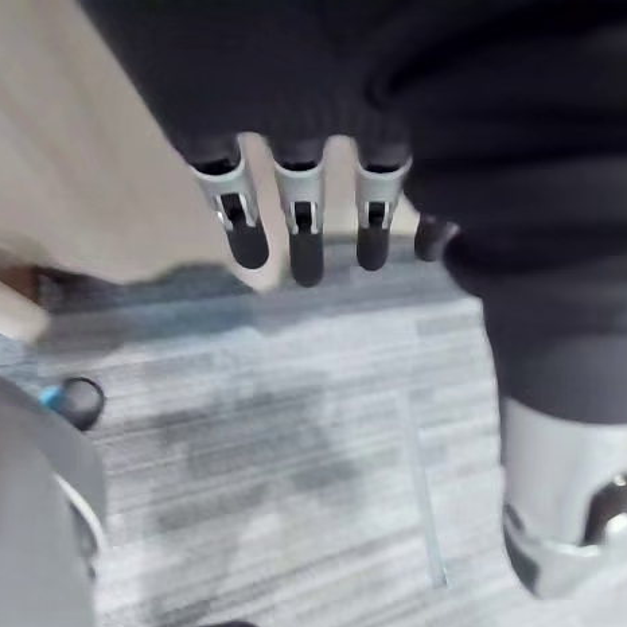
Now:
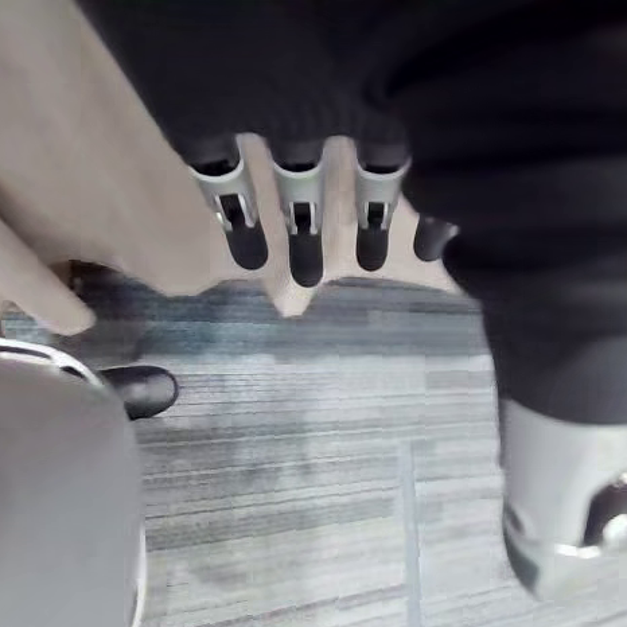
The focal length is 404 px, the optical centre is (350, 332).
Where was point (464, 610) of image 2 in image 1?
[474, 538]
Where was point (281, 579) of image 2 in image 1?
[299, 538]
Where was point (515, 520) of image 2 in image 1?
on the gripper
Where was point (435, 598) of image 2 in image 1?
[446, 532]
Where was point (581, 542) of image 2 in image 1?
on the gripper
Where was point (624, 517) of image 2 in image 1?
on the gripper
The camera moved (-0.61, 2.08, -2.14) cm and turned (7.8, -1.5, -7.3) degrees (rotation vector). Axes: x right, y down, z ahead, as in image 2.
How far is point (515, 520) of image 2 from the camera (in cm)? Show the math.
Match in image 1: it moves with the camera, so can't triangulate
Estimated depth: about 9.3 cm
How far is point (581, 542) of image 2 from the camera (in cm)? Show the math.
Match in image 1: it moves with the camera, so can't triangulate
Estimated depth: about 8.7 cm
